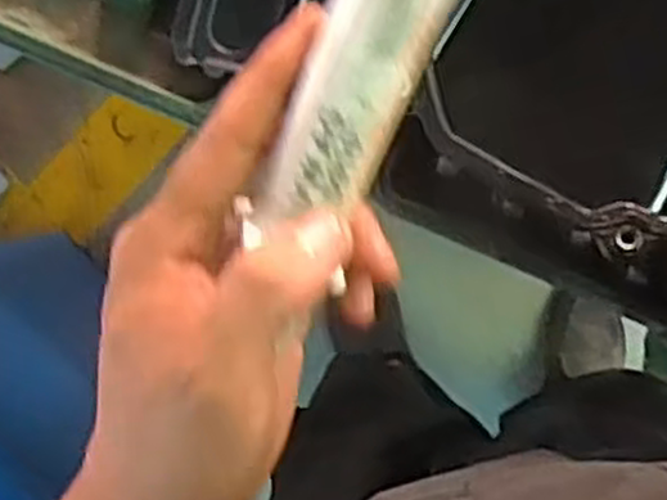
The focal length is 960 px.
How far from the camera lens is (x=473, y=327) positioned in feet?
4.828

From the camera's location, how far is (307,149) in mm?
288

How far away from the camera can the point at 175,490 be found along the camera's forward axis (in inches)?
11.35

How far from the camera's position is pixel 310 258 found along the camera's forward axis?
0.277 m

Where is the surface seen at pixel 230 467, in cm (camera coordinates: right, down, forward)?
(-3.0, 6.1, 28.3)

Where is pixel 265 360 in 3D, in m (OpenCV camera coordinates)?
(-0.020, 0.030, 0.276)

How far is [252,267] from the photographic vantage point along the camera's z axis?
26.9cm

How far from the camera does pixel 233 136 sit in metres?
0.295

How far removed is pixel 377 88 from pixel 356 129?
0.014m

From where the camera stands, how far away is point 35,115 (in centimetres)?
151.8

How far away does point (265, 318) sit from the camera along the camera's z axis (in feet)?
0.886

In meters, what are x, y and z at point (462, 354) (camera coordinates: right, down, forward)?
(0.185, 0.149, 1.483)

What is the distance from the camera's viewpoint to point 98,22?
18.92 inches
